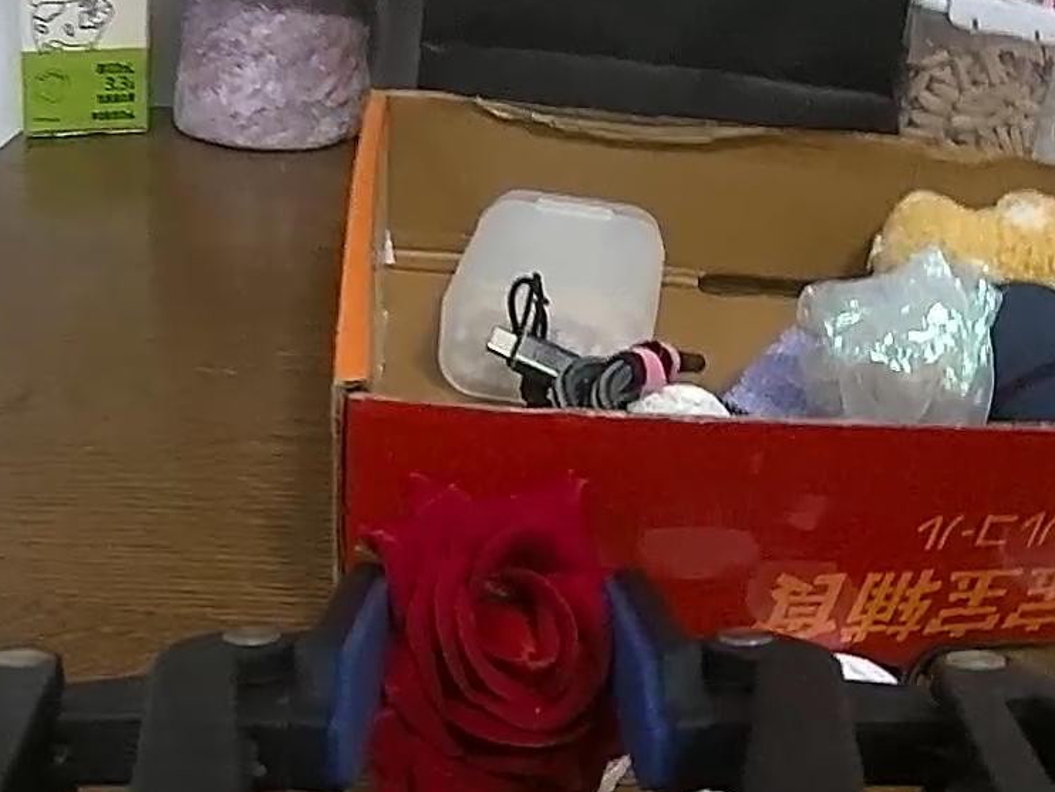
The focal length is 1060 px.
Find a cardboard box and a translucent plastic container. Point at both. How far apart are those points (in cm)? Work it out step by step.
Cardboard box: at (846, 535), depth ≈ 20.6 cm
Translucent plastic container: at (600, 253), depth ≈ 34.5 cm
Difference in the image plane ≈ 7.7 cm
Depth difference = 34.5 - 20.6 = 13.9 cm
Total distance = √(difference in the image plane² + depth difference²) = √(7.7² + 13.9²) = 15.9 cm
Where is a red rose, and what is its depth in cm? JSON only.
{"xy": [498, 708], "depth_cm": 13.6}
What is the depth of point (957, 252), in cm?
37.8
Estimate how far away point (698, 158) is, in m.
0.41
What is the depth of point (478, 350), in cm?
31.6
